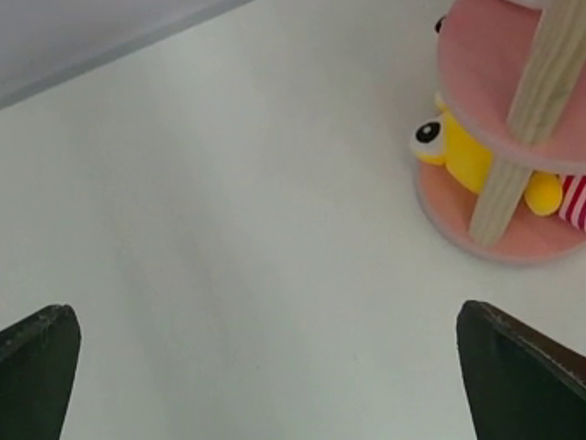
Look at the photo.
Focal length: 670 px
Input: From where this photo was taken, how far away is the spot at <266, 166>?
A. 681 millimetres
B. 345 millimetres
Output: A
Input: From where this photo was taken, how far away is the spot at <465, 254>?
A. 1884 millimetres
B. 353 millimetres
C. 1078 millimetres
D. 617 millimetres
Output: D
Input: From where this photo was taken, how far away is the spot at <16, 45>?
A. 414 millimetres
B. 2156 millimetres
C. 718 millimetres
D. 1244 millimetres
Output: C
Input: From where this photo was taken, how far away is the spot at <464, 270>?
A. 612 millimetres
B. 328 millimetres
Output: A
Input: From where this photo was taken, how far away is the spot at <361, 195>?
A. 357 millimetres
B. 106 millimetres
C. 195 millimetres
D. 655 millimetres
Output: D
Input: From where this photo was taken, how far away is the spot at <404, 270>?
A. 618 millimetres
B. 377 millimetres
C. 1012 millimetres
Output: A
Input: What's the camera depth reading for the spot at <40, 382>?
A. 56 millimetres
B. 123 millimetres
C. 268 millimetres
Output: B
